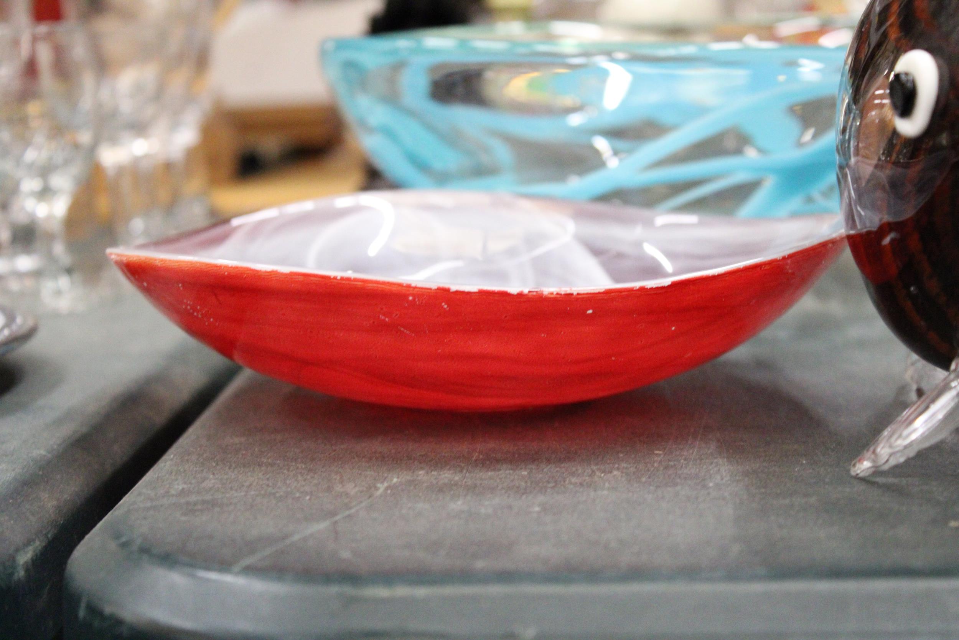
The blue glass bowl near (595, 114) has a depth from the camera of 63.3 cm.
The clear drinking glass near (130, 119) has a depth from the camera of 77.5 cm.
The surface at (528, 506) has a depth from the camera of 41.4 cm.
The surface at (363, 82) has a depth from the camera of 68.7 cm.
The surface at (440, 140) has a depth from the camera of 68.1 cm.
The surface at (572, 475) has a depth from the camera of 43.3 cm.
